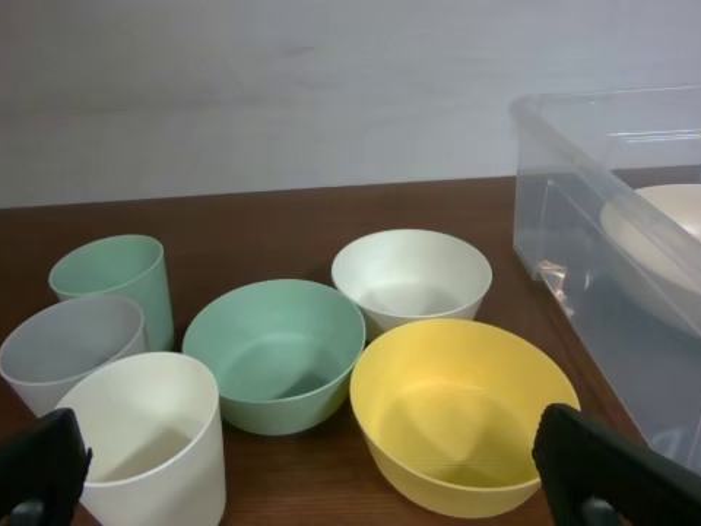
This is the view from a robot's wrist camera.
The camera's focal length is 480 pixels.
<question>What advance is still needed to bring the fingertips level with the white bowl at x=412, y=275?</question>
<answer>30.0 cm</answer>
<question>Determine whether the white cup at x=85, y=333 is positioned to the right of the gripper in the frame.</question>
<answer>no</answer>
<question>What lateral offset do the fingertips have to make up to be aligned with the yellow bowl at x=454, y=386?</question>
<answer>9.3 cm to the right</answer>
<question>Should the jaws be shifted right to match up with the white bowl at x=412, y=275?</question>
<answer>yes</answer>
<question>Along the approach vector, what's the offset from the TCP to the yellow bowl at x=454, y=386?</question>
<answer>17.6 cm</answer>
<question>how far forward must the claw go to be level with the white cup at x=85, y=333</question>
<answer>17.8 cm</answer>
